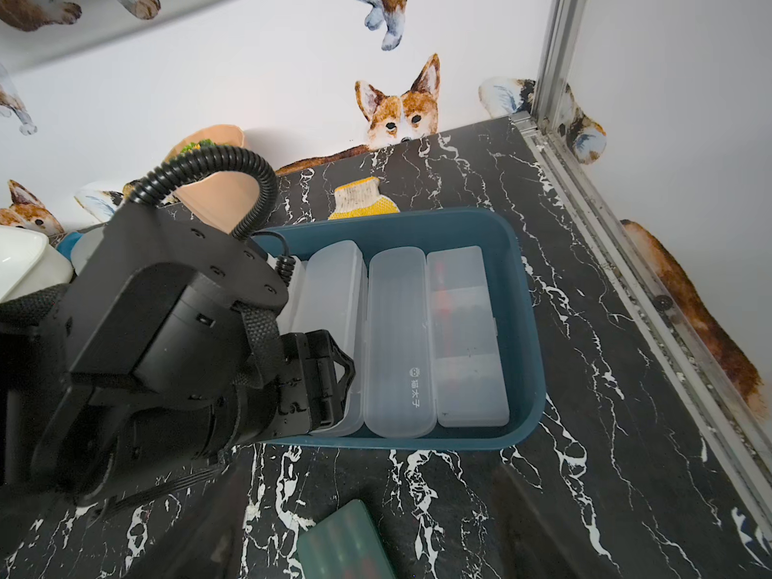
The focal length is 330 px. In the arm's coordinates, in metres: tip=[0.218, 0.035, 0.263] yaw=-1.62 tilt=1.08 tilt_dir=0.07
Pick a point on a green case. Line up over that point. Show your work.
Green case: pixel (346, 545)
Going straight down, the gripper lands at: (434, 520)
Gap right in the picture ≈ -0.076 m
Gap up in the picture ≈ -0.018 m
Picture right, in the arm's axes = (cos(yaw), sin(yaw)) = (cos(-1.62), sin(-1.62)) = (-0.049, -0.999)
Picture up, in the arm's axes = (-sin(yaw), cos(yaw)) = (0.999, -0.049)
Move = gap right * picture right + gap up * picture up = -0.076 * (-0.049, -0.999) + (-0.018) * (0.999, -0.049) = (-0.014, 0.077) m
Goal = tip + move = (0.218, 0.035) + (-0.014, 0.077) = (0.204, 0.112) m
Length of the move = sqrt((-0.014)^2 + 0.077^2) = 0.078 m
Lined up already (within 0.02 m)? 0.078 >= 0.02, so no
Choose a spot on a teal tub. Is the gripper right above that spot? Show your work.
Teal tub: pixel (526, 324)
Going straight down, the gripper lands at: (434, 520)
Gap right in the picture ≈ 0.103 m
Gap up in the picture ≈ 0.138 m
Picture right, in the arm's axes = (cos(yaw), sin(yaw)) = (cos(-1.62), sin(-1.62)) = (-0.049, -0.999)
Picture up, in the arm's axes = (-sin(yaw), cos(yaw)) = (0.999, -0.049)
Move = gap right * picture right + gap up * picture up = 0.103 * (-0.049, -0.999) + 0.138 * (0.999, -0.049) = (0.133, -0.110) m
Goal = tip + move = (0.218, 0.035) + (0.133, -0.110) = (0.351, -0.075) m
Length of the move = sqrt(0.133^2 + (-0.110)^2) = 0.173 m
Lined up (within 0.02 m)? 0.173 >= 0.02, so no
